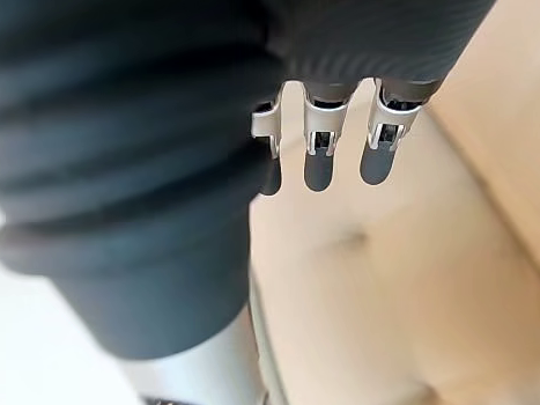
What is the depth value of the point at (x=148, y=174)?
5.4 cm
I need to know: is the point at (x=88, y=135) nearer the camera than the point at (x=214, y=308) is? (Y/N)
Y
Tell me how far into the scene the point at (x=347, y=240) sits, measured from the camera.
50.1 cm
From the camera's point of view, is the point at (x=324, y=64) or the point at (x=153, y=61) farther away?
the point at (x=324, y=64)
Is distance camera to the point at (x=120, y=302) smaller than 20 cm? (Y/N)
Y
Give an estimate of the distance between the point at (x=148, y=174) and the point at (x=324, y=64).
4.3 cm
